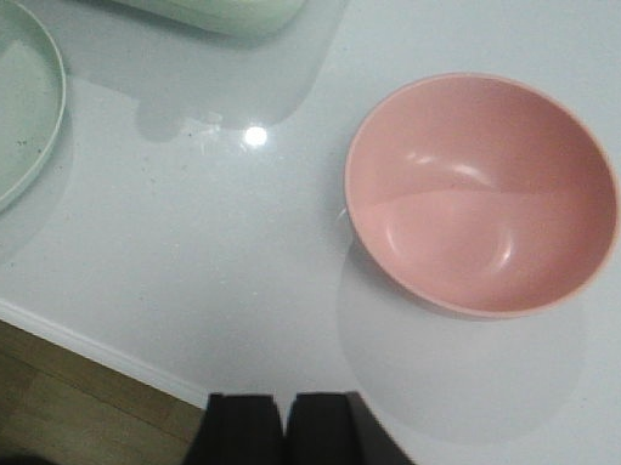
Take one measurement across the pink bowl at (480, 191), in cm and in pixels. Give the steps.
True span ≈ 13.1 cm
Edges: (359, 128), (603, 261)
Apparent span = √((603 − 359)² + (261 − 128)²) = 278 px
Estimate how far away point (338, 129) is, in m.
0.376
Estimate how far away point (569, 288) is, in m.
0.277
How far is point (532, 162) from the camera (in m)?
0.324
